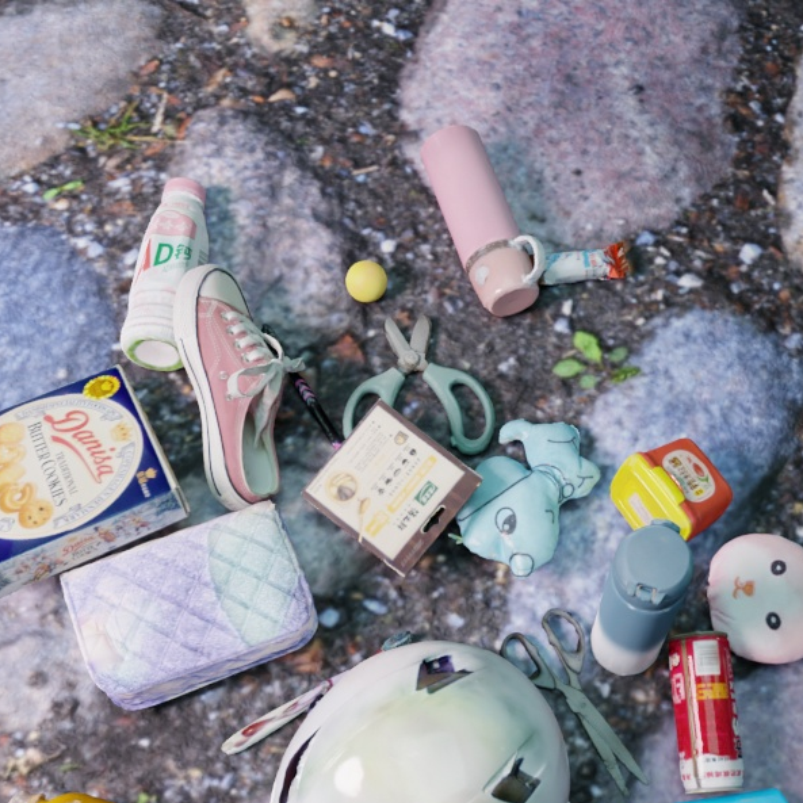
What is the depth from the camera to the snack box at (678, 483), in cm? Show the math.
Edge pixels: (627, 523), (712, 462)
Physical span across the line of sight ≈ 9.5 cm
Span in pixels = sqrt((712 - 627)^2 + (523 - 462)^2) = 105 px
Focal length ≈ 1240 px
Distance from the camera = focal length * physical span / span in pixels = 1240 * 9.5 / 105 = 112.2 cm
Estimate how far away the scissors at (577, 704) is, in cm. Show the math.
Edge pixels: (514, 632), (644, 780)
Physical span across the line of sight ≈ 17.2 cm
Span in pixels = sqrt((644 - 514)^2 + (780 - 632)^2) = 197 px
Distance from the camera = focal length * physical span / span in pixels = 1240 * 17.2 / 197 = 108.3 cm
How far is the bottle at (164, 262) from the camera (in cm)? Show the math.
Edge pixels: (192, 179), (147, 369)
Physical span across the line of sight ≈ 18.8 cm
Span in pixels = sqrt((192 - 147)^2 + (369 - 179)^2) = 195 px
Distance from the camera = focal length * physical span / span in pixels = 1240 * 18.8 / 195 = 119.5 cm
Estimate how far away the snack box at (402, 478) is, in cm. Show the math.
Edge pixels: (341, 446), (445, 530)
Physical span across the line of sight ≈ 12.0 cm
Span in pixels = sqrt((445 - 341)^2 + (530 - 446)^2) = 134 px
Distance from the camera = focal length * physical span / span in pixels = 1240 * 12.0 / 134 = 111.0 cm
